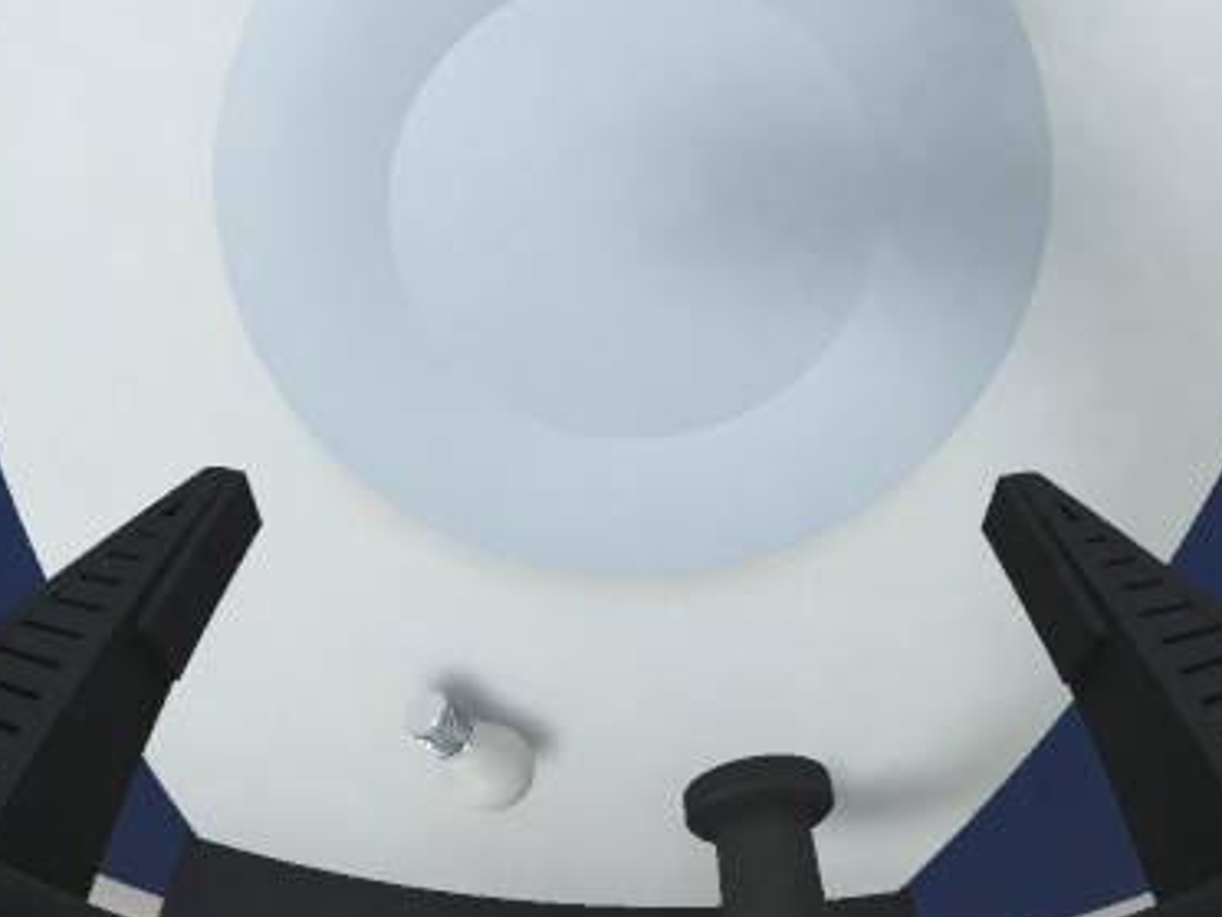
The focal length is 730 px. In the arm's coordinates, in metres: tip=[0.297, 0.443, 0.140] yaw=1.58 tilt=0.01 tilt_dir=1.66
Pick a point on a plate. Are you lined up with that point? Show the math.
Plate: at (632, 172)
Where the gripper would land: (619, 185)
Offset right in the image ≈ 0.004 m
Offset up in the image ≈ 0.004 m
Image right, in the arm's axes = (cos(yaw), sin(yaw)) = (cos(1.58), sin(1.58)) = (-0.009, 1.000)
Image up, in the arm's axes = (-sin(yaw), cos(yaw)) = (-1.000, -0.009)
Move = offset right * image right + offset up * image up = 0.004 * (-0.009, 1.000) + 0.004 * (-1.000, -0.009) = (-0.004, 0.004) m
Goal = tip + move = (0.297, 0.443) + (-0.004, 0.004) = (0.293, 0.447) m
Length of the move = sqrt((-0.004)^2 + 0.004^2) = 0.006 m
Lined up (within 0.02 m)? 0.006 < 0.02, so yes
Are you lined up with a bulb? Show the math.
Bulb: at (471, 754)
Where the gripper would land: (619, 185)
Offset right in the image ≈ -0.070 m
Offset up in the image ≈ -0.254 m
Image right, in the arm's axes = (cos(yaw), sin(yaw)) = (cos(1.58), sin(1.58)) = (-0.009, 1.000)
Image up, in the arm's axes = (-sin(yaw), cos(yaw)) = (-1.000, -0.009)
Move = offset right * image right + offset up * image up = -0.070 * (-0.009, 1.000) + (-0.254) * (-1.000, -0.009) = (0.255, -0.068) m
Goal = tip + move = (0.297, 0.443) + (0.255, -0.068) = (0.552, 0.375) m
Length of the move = sqrt(0.255^2 + (-0.068)^2) = 0.264 m
Lined up (within 0.02 m)? 0.264 >= 0.02, so no
